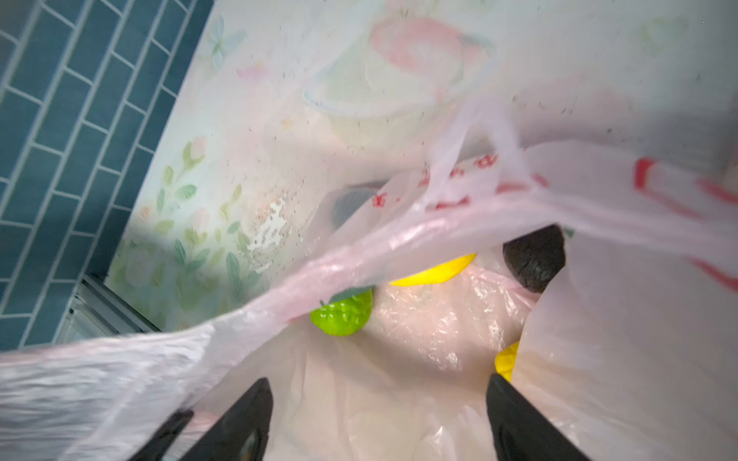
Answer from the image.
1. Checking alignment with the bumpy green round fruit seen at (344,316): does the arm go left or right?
Left.
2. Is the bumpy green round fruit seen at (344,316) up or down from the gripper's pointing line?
Down.
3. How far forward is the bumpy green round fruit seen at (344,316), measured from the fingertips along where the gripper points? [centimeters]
Around 15.6 cm.
